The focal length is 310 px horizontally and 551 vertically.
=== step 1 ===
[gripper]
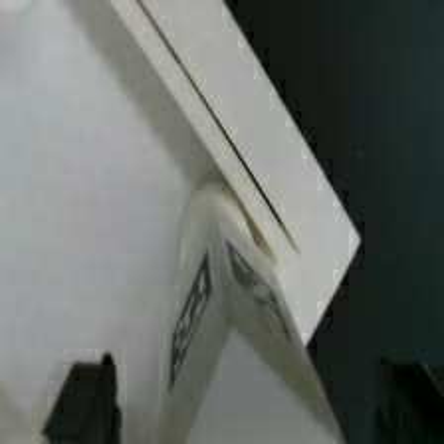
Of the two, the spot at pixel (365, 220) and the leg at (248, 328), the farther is the spot at pixel (365, 220).
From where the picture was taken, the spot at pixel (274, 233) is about 13.5 centimeters away.
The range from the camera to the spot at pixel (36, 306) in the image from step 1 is 15.2 centimeters.
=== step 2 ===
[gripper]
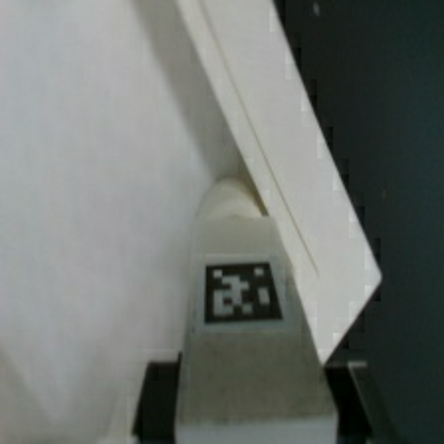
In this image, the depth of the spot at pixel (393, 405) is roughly 17.8 centimeters.
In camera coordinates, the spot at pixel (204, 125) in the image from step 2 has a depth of 14.5 centimeters.
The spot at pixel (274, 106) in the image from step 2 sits 12.1 centimeters from the camera.
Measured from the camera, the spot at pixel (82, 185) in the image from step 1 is 14.7 centimeters away.
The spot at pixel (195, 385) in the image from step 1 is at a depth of 6.8 centimeters.
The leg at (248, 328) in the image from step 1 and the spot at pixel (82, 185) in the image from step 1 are 10.9 centimeters apart.
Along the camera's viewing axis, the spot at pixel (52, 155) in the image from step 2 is 14.1 centimeters out.
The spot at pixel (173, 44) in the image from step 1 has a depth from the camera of 11.9 centimeters.
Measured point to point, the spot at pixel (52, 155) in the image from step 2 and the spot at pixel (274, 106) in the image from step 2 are 9.9 centimeters apart.
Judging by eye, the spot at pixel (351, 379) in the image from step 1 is 18.5 centimeters from the camera.
